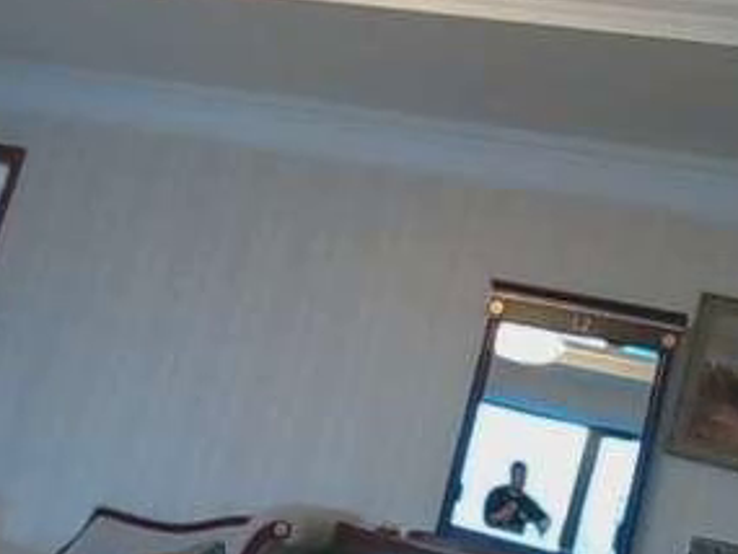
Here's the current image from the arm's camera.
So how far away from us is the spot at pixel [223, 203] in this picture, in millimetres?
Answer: About 4380 mm.
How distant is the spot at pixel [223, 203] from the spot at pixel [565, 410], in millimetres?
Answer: Around 1703 mm.
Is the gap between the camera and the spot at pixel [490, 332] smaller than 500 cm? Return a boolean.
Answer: True
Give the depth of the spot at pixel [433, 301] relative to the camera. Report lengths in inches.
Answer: 156.6 in.
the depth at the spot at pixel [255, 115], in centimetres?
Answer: 444.7 cm from the camera.
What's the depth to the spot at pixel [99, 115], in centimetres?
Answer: About 470.2 cm.
